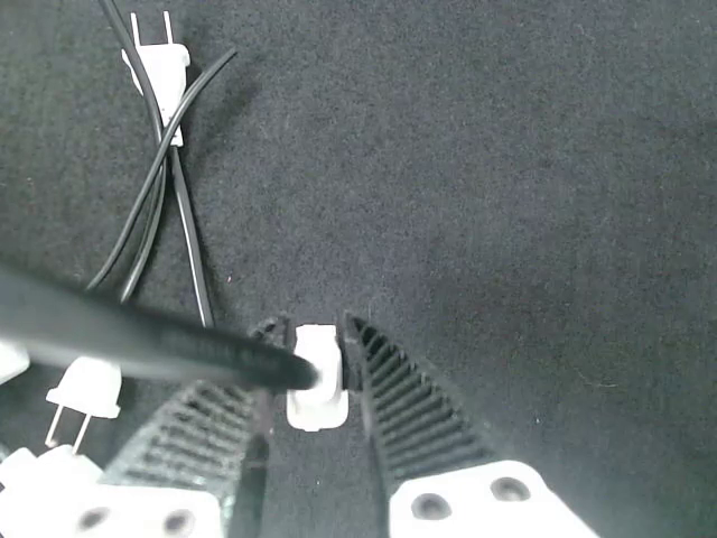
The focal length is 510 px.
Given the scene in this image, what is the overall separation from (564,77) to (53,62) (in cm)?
20.8

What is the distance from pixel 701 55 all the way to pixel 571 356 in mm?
138

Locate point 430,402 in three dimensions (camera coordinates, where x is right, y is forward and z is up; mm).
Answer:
(15, 97, -27)

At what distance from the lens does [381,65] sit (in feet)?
0.69

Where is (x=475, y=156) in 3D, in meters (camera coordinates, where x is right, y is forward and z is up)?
(0.050, 0.205, 0.042)

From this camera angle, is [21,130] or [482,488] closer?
[482,488]

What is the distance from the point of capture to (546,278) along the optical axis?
200 mm

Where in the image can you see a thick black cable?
[136,337]

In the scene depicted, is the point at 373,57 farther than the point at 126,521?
Yes

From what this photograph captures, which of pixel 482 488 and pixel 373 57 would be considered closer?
pixel 482 488

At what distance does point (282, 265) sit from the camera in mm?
199

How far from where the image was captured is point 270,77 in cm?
20.8

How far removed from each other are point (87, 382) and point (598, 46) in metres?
0.24

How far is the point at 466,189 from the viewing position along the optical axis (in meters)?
0.20

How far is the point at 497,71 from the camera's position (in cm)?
20.9

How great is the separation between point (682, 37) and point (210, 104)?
0.20 m

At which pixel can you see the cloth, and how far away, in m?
(538, 168), 0.205 m

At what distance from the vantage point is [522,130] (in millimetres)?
207

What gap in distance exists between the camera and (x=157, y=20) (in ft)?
0.69
